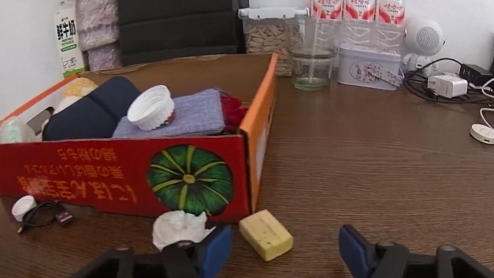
Operator: In top-left-origin pixel coordinates, would checking whether the y of the white lid exceeds the y of the yellow block at <266, 234> return true?
Robot: No.
Operator: Copying the photo's arrangement of the yellow block at <266, 234> and the navy pouch onto a shelf, which side would the yellow block at <266, 234> occupy, right or left?
Robot: Right.
Operator: To shove the navy pouch toward the middle of the image, which side of it do you press on, left or right?
Robot: Left.
